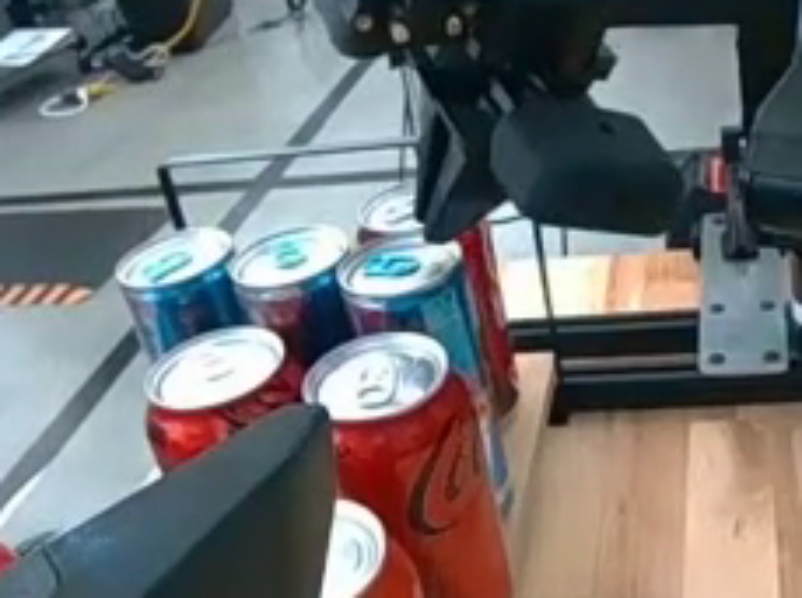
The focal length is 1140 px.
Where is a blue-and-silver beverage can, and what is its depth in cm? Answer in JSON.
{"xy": [173, 278], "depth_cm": 49.0}
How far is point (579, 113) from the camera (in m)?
0.386
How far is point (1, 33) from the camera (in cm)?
448.1
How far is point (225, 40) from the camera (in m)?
4.377
